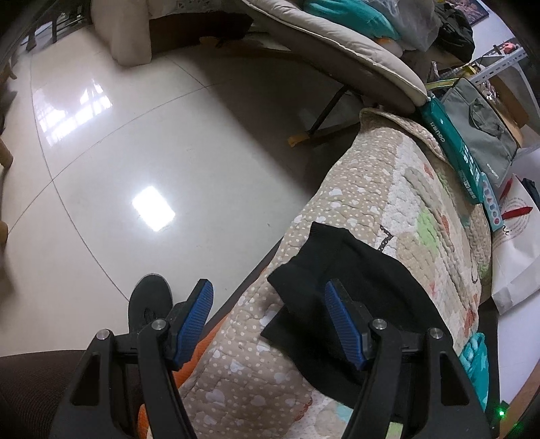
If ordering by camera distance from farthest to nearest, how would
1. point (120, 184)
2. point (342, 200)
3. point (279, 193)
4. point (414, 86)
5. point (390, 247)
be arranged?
1. point (279, 193)
2. point (120, 184)
3. point (414, 86)
4. point (342, 200)
5. point (390, 247)

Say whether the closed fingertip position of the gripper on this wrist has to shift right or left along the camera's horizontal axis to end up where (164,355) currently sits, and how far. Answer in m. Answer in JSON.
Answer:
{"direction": "left", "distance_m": 0.037}

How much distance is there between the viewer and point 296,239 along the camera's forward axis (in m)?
0.228

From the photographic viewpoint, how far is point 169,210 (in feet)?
1.491

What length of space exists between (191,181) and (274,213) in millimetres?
242

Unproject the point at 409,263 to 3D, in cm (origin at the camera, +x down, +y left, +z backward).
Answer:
(4.8, -18.9, -22.8)

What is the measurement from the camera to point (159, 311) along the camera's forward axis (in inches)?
13.55

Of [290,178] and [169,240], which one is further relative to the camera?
[290,178]

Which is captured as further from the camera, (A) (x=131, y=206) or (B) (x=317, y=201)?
(A) (x=131, y=206)

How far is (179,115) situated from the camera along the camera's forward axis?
0.527 meters

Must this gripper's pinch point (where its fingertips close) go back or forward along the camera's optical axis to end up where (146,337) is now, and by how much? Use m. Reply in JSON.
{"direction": "back", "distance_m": 0.070}

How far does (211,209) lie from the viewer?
1.645 ft

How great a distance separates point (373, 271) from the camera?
0.598 feet

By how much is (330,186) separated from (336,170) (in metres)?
0.057

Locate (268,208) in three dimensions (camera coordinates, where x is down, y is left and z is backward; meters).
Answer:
(-0.055, -0.001, -0.573)

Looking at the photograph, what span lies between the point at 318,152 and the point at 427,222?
527 millimetres

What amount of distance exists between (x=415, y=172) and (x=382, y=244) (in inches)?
8.41

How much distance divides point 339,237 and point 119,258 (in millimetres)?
441

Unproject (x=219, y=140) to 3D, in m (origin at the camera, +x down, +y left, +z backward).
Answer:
(-0.258, 0.146, -0.562)

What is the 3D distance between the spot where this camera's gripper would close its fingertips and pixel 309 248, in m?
0.077

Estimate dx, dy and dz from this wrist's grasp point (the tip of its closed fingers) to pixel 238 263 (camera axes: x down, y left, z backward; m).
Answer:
(0.051, 0.074, -0.365)

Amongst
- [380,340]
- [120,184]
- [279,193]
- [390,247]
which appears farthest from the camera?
[279,193]

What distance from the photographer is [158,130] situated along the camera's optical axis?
488mm

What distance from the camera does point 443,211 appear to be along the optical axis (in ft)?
1.125

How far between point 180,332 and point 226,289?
415 millimetres

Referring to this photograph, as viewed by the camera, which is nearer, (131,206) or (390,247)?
(390,247)

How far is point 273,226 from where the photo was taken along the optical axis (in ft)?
1.851
